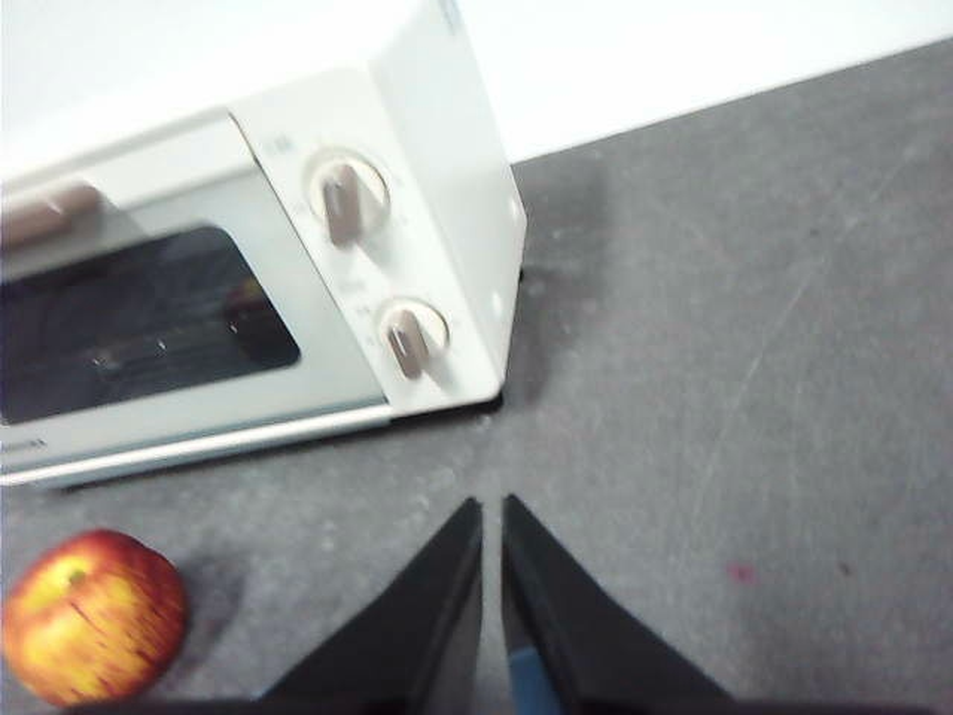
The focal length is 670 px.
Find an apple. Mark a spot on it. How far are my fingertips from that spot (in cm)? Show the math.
Where the fingertips would meet: pixel (493, 516), depth ≈ 12.3 cm
Apple: pixel (94, 617), depth ≈ 28.0 cm
Forward = object depth - fingertip depth = 28.0 - 12.3 = 15.7 cm
Right of the fingertips ≈ -16.5 cm
Down from the fingertips ≈ 8.0 cm
Distance = sqrt(forward^2 + right^2 + down^2) = sqrt(15.7^2 + (-16.5)^2 + 8.0^2) = 24.1 cm
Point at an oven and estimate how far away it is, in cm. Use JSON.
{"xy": [255, 253], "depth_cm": 32.3}
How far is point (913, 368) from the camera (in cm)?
32.2
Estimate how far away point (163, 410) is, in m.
0.40
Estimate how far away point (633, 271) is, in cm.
47.3
